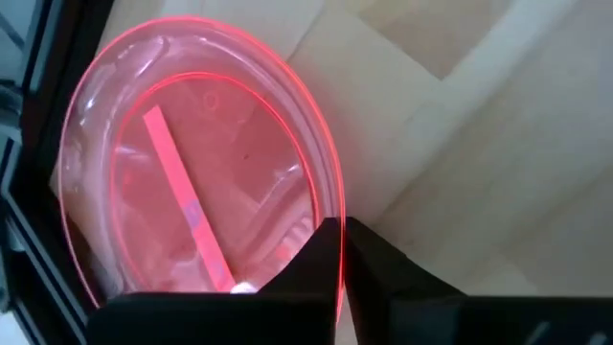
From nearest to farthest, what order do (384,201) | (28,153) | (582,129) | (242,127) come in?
(582,129), (384,201), (242,127), (28,153)

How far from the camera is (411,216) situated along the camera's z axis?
9.6 cm

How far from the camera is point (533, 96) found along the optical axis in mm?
79

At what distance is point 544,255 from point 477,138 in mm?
36

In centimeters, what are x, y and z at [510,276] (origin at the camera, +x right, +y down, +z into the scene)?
(5.7, 2.9, 8.7)

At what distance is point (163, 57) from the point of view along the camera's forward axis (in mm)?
134

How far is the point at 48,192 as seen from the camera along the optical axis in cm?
18.4

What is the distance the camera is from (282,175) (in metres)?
0.115

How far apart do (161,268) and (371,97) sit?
0.406ft

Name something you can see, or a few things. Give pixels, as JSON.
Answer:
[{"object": "red see-through plate", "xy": [192, 182]}]

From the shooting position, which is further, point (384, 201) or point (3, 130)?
point (3, 130)

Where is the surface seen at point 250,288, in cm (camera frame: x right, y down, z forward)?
(-2.4, 4.6, 12.5)

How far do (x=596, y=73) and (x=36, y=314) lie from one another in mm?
263

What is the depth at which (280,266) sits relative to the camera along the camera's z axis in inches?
4.64

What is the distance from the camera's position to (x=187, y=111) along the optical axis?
5.22 inches

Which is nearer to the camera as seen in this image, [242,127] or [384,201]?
[384,201]

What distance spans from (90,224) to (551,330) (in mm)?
201

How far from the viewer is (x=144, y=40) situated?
0.135 m
